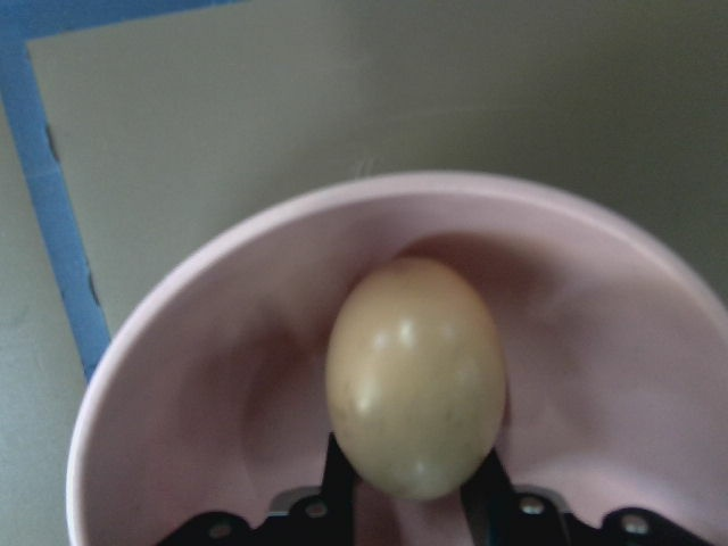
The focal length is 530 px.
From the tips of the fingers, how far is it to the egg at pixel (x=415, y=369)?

6.4 centimetres

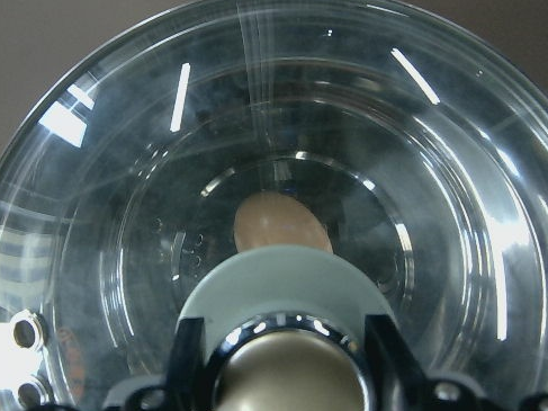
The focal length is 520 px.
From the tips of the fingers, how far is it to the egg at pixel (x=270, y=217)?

10.3 centimetres

